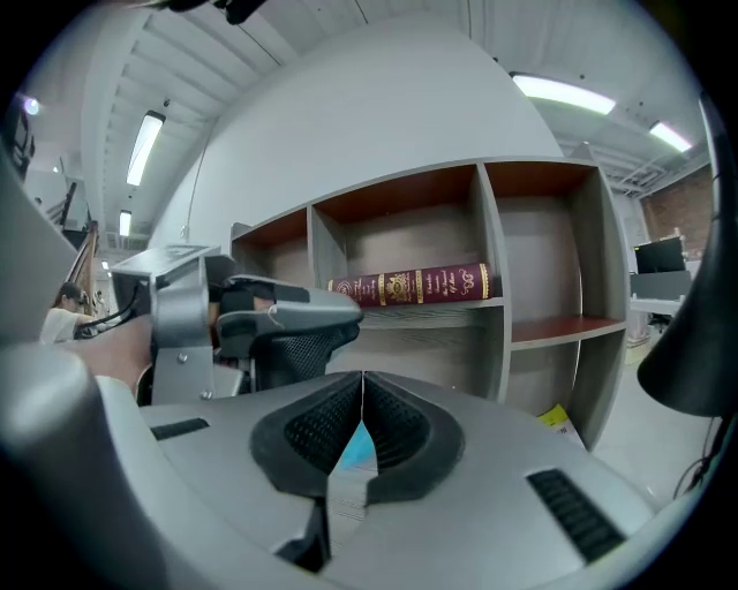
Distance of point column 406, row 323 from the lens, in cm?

From where the picture was taken, point column 406, row 323 is about 35.9 cm away.

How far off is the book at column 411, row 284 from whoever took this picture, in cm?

Along the camera's viewing axis, the book at column 411, row 284 is 20.9 cm out.

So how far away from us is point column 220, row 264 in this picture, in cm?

In this image, the depth of point column 220, row 264 is roughly 9.1 cm.

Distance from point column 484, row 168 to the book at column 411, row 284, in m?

The vector from the book at column 411, row 284 to point column 484, row 168 has a length of 0.213 m.

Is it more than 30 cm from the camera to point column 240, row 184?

Yes.

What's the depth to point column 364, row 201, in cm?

From the lens, point column 364, row 201 is about 32.1 cm away.

